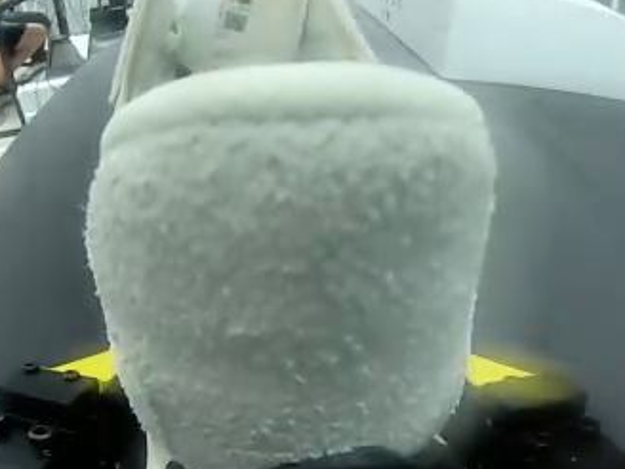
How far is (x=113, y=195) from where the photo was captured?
0.178ft

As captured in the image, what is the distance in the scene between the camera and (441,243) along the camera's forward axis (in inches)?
2.30

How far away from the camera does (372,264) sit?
5.7cm

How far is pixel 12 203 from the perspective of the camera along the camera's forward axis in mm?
194

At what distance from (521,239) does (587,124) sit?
0.21 metres

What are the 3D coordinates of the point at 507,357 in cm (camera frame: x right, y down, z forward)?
(7.5, 4.8, 13.7)

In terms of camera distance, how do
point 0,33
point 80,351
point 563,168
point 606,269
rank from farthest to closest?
point 0,33 → point 563,168 → point 606,269 → point 80,351

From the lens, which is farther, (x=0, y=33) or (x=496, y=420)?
(x=0, y=33)

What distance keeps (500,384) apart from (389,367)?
33mm

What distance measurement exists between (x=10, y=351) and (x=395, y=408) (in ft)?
0.50

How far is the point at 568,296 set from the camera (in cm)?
15.8

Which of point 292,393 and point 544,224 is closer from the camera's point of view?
point 292,393

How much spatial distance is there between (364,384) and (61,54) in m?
2.06

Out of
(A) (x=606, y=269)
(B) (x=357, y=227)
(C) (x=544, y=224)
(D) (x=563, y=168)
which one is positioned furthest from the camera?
(D) (x=563, y=168)

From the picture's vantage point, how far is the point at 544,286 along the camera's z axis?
6.41 inches

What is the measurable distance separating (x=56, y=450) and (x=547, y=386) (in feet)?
0.33

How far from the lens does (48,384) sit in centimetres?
6.4

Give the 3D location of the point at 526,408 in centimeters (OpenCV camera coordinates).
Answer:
(4.3, 3.5, 6.7)

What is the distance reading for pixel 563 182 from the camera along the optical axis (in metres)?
0.23

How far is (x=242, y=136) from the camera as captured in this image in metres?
0.05

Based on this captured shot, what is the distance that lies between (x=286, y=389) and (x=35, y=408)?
5.0 cm

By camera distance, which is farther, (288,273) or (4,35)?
(4,35)

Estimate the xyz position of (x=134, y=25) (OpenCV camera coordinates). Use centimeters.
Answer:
(-5.2, -6.0, 9.7)
